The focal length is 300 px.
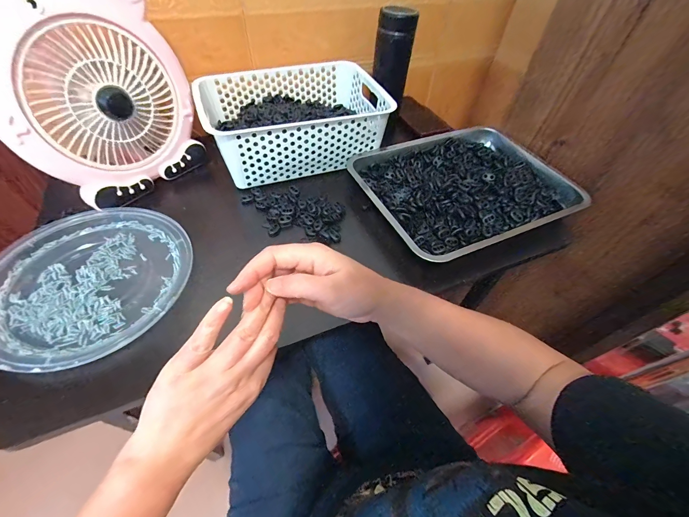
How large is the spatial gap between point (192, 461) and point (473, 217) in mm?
454

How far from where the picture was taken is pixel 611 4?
0.490 meters

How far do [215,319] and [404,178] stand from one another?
0.435m

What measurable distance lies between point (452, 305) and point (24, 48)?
0.575 metres

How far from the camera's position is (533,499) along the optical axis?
0.656 feet

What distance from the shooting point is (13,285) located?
38.1 centimetres

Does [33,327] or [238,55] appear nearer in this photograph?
[33,327]

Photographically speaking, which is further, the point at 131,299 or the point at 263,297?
the point at 131,299

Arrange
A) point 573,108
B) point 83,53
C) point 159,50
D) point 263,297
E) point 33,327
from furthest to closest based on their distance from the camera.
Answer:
1. point 573,108
2. point 159,50
3. point 83,53
4. point 33,327
5. point 263,297

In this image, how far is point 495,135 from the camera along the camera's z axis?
2.202 feet

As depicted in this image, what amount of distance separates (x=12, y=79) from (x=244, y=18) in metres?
0.376

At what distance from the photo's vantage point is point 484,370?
0.311 meters

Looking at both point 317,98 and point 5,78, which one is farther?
point 317,98

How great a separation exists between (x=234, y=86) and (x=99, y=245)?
0.382m

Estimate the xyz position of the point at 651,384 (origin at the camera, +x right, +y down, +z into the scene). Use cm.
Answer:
(71.0, 29.1, 69.3)

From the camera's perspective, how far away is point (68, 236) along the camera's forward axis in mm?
433

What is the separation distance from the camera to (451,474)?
24.5cm

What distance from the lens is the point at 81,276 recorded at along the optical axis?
0.393 metres

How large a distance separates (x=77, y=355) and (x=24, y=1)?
0.408 metres

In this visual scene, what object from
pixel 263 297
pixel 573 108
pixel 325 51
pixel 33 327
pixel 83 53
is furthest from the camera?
pixel 325 51

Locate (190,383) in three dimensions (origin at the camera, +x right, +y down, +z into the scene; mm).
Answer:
(-108, 88, 210)

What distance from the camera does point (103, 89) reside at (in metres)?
0.415

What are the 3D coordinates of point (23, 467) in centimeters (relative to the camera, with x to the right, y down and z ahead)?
(-101.7, 66.2, 94.8)
